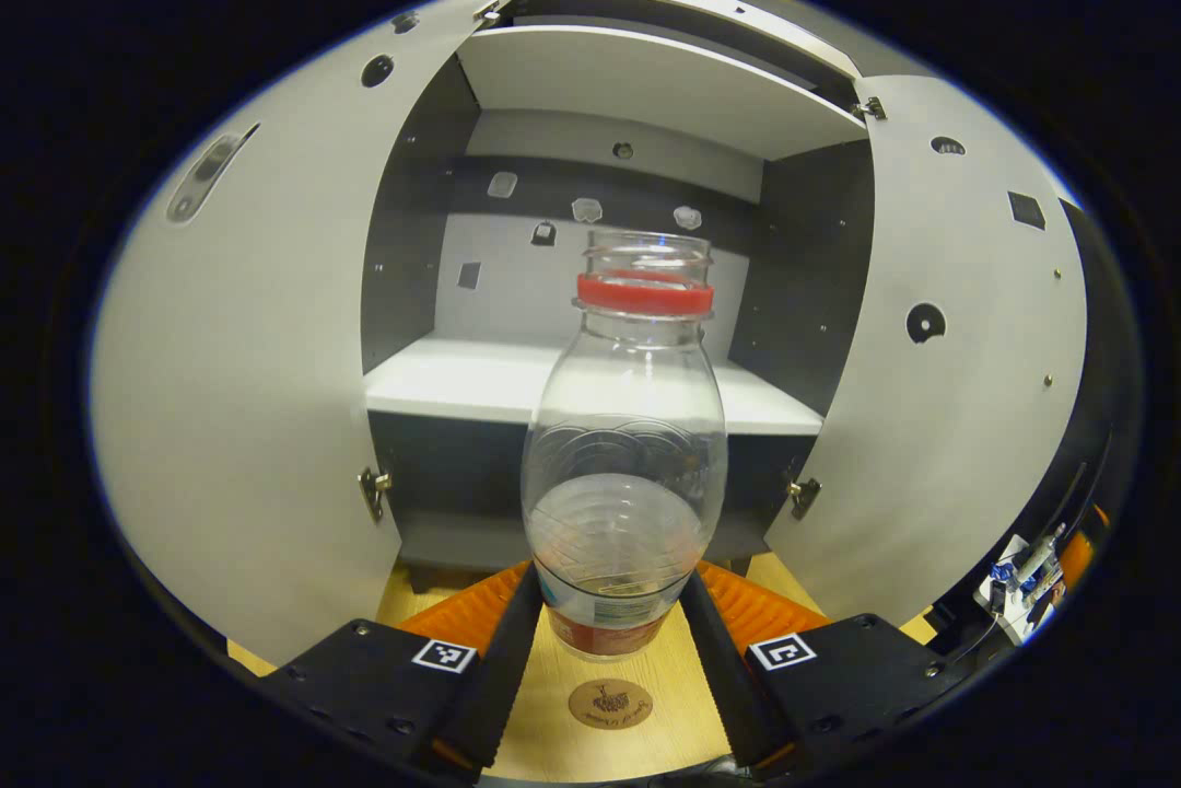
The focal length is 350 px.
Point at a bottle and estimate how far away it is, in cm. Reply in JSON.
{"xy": [624, 468], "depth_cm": 8.1}
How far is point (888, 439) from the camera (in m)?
0.247
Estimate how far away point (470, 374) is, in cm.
31.3
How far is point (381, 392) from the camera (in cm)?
23.9
